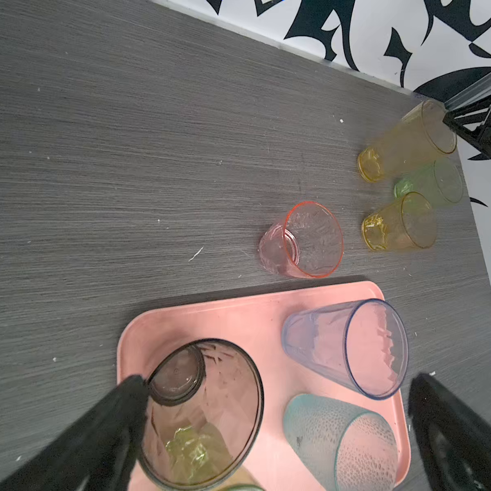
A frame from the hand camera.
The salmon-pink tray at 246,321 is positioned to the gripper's left.
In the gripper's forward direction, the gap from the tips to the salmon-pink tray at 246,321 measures 20.2 cm.
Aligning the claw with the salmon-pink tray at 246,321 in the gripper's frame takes 3.5 cm left and 15.8 cm down.
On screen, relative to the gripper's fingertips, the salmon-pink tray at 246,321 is higher.
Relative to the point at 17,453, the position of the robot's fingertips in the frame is higher.
